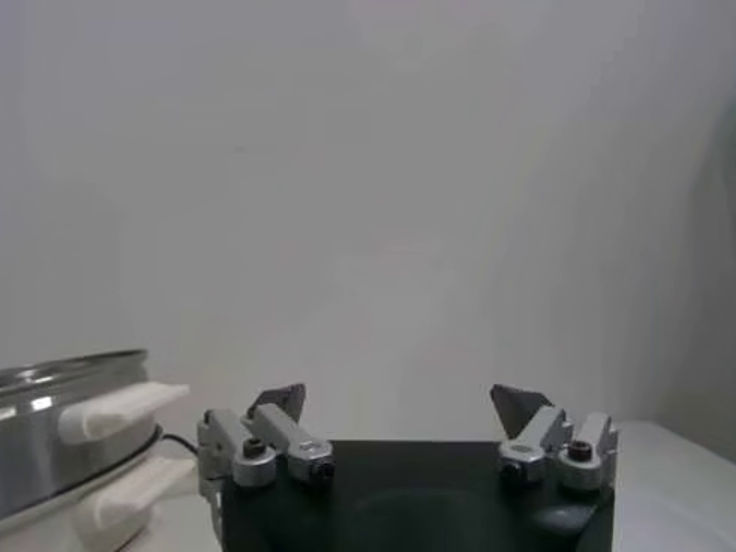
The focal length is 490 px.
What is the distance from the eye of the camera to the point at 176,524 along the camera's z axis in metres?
0.588

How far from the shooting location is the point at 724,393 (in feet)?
2.232

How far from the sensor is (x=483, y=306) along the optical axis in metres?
0.684

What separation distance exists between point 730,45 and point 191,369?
891 millimetres

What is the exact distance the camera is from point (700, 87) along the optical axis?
0.685 m

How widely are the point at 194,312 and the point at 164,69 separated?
0.343 metres

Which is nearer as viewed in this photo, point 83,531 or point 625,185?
point 83,531

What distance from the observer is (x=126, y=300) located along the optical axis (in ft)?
2.260

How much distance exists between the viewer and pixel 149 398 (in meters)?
0.345

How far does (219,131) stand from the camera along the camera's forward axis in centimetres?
68.9

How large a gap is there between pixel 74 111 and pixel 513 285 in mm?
663

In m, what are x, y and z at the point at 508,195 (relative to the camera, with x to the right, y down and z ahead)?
(0.198, -0.112, 0.685)

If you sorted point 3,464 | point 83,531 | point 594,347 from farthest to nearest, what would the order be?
point 594,347
point 83,531
point 3,464

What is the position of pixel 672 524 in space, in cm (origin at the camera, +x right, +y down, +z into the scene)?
(25.4, 20.7, 40.1)

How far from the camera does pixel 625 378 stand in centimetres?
68.2

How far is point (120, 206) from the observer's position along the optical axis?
690mm

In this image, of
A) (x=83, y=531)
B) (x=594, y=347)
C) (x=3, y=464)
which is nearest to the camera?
(x=3, y=464)

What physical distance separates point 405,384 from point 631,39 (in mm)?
584

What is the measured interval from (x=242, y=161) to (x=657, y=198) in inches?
23.15

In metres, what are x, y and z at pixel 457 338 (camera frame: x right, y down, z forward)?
(0.126, 0.087, 0.684)

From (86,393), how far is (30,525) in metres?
0.079

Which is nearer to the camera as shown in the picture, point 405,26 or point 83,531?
point 83,531

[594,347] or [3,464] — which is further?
[594,347]
